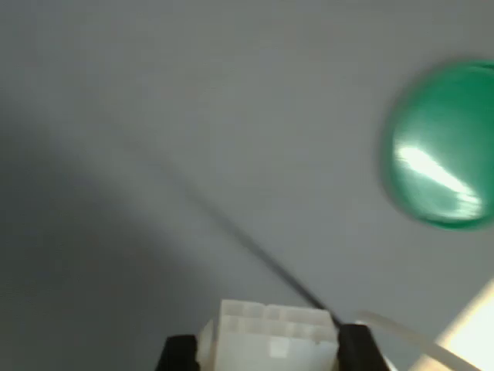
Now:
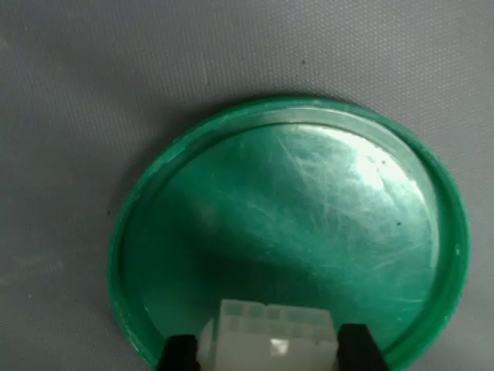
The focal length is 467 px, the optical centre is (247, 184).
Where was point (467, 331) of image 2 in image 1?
out of view
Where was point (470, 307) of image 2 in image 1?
out of view
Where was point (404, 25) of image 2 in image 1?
out of view
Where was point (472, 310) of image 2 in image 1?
out of view
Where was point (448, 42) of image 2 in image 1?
out of view
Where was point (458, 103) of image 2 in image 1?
out of view
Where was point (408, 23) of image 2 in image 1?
out of view
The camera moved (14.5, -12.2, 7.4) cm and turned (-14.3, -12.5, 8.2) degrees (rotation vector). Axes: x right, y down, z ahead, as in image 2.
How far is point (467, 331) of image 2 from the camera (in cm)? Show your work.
Match in image 1: out of view, so can't triangulate
Depth by eye ≈ 16.3 cm
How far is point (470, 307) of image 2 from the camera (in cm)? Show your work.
Match in image 1: out of view, so can't triangulate
Depth by eye ≈ 15.9 cm
